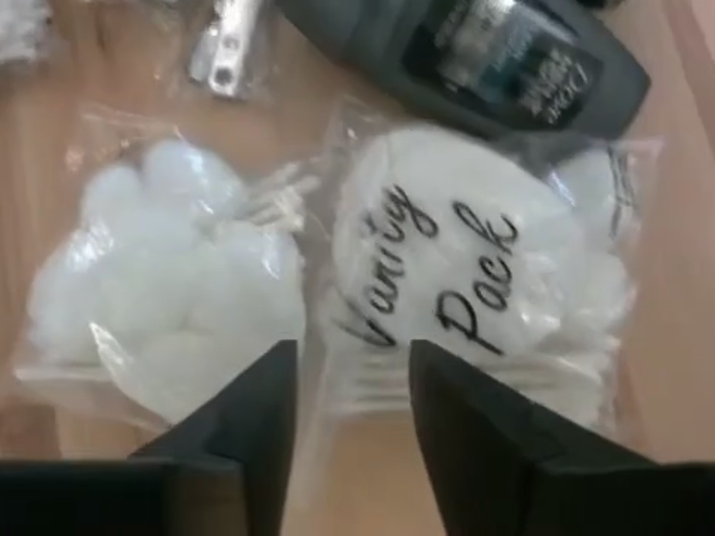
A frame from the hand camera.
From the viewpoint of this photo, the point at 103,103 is 0.160 m away.
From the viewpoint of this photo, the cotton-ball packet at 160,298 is 0.119 m away.
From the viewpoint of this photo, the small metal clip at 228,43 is 0.156 m away.
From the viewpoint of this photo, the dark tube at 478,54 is 0.129 m away.
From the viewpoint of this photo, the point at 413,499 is 0.145 m away.
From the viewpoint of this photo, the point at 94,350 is 0.122 m away.
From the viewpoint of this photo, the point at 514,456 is 0.063 m away.
